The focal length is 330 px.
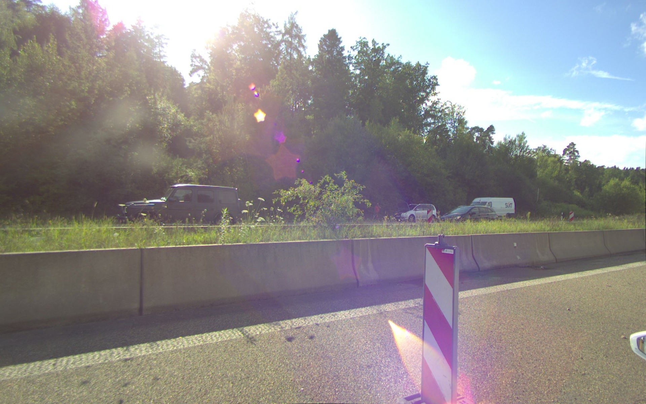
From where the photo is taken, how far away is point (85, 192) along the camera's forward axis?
68.4 ft

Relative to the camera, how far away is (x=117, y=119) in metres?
22.8

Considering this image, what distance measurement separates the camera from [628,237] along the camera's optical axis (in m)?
12.8

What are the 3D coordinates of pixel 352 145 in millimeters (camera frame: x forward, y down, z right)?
(32783, -5553, 2624)

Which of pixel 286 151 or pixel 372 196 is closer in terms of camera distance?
pixel 286 151

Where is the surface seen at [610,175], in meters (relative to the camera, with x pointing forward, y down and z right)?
(66.30, -5.46, 57.02)

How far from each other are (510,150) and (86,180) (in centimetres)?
8394

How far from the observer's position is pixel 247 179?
2857 cm

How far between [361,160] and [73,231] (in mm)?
29504

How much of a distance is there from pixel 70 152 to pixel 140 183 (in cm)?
462

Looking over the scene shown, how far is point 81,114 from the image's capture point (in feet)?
72.4

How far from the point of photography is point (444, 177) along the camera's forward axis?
40055 millimetres

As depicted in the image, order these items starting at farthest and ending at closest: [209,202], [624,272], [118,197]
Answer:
[118,197], [209,202], [624,272]

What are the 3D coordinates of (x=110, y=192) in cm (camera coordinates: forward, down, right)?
(2125, -76, -1382)

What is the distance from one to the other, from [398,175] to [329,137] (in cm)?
780

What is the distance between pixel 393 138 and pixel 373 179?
15.5ft

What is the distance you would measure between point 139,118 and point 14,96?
7851 mm

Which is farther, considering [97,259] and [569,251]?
[569,251]

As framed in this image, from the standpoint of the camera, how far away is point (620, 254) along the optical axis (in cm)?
1076

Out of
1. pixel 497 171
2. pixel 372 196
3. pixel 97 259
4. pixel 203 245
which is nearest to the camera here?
pixel 97 259

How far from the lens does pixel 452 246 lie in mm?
7715

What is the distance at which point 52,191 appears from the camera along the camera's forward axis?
21135 millimetres

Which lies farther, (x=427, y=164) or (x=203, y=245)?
(x=427, y=164)
